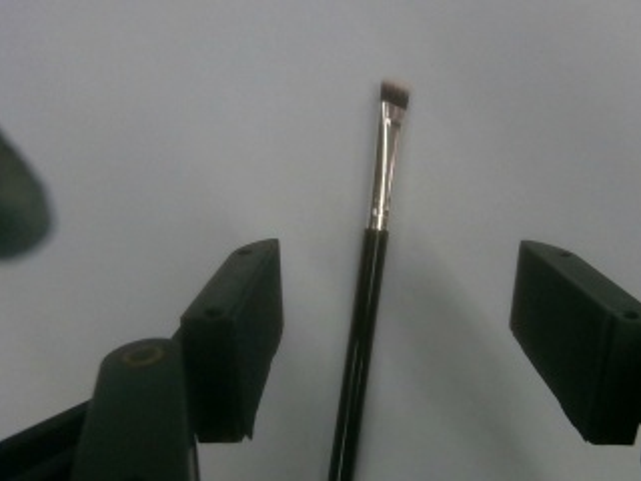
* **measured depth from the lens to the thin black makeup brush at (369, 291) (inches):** 5.4
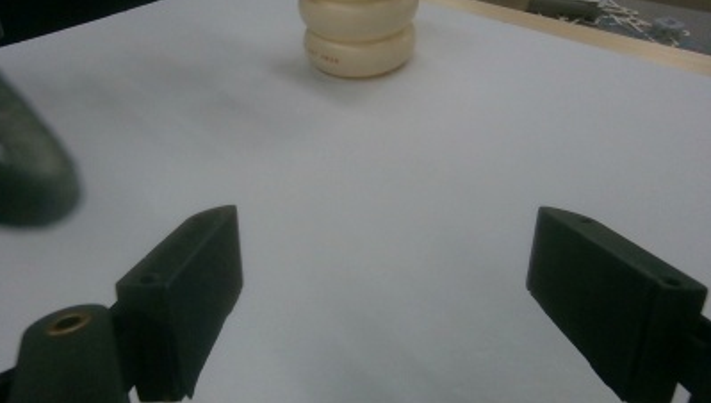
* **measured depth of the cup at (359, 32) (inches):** 12.2
